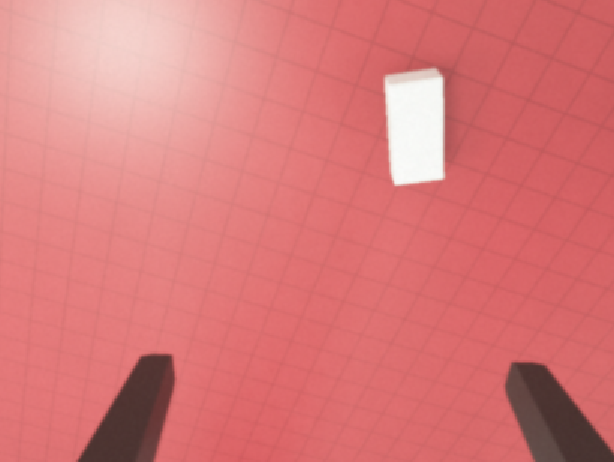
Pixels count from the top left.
Q: Would the gripper still be short of the block located at (415, 125) after advancing 20 centimeters in the direction it points? Write 1 for yes and 0 for no.
A: 0
Q: How far forward is the surface at (601, 171), measured from the fingertips along where the gripper points? Tell me briefly.
A: 12.4 centimeters along the approach axis.
Q: what in-plane offset gets the end effector aligned with the block located at (415, 125) in the wrist cam view
Tell me briefly.
A: Approximately 3.3 centimeters right and 2.1 centimeters up.
Q: Is the surface at (29, 107) still farther away than 9 centimeters along the line the tool tip is pointing? Write 1 for yes and 0 for no.
A: 1
Q: How big a vertical shift, in the end effector's frame, aims the gripper at the surface at (29, 107)? Tell me briefly.
A: Should be 2.2 centimeters up.
Q: To grab the surface at (601, 171), do I steer left or right? Tell me briefly.
A: Right.
Q: Please say if the surface at (29, 107) is on the left or right of the tool. Tell me briefly.
A: Easy: left.
